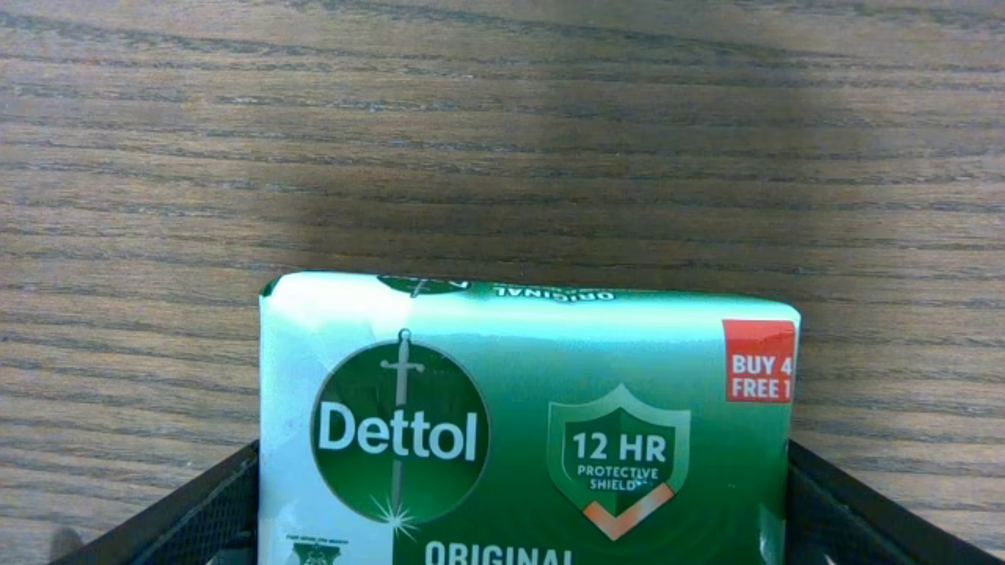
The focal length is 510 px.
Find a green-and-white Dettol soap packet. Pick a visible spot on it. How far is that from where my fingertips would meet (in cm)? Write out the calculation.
Where the fingertips would meet: pixel (501, 464), depth ~ 9.5 cm
Green-and-white Dettol soap packet: pixel (511, 424), depth ~ 7.7 cm
Ahead = object depth - fingertip depth = 7.7 - 9.5 = -1.8 cm
Right of the fingertips ~ 0.2 cm
Down from the fingertips ~ -1.3 cm
Total distance = sqrt(ahead**2 + right**2 + down**2) = sqrt((-1.8)**2 + 0.2**2 + (-1.3)**2) = 2.2 cm
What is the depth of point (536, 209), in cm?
10.6
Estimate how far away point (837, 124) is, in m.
0.104
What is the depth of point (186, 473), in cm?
10.8
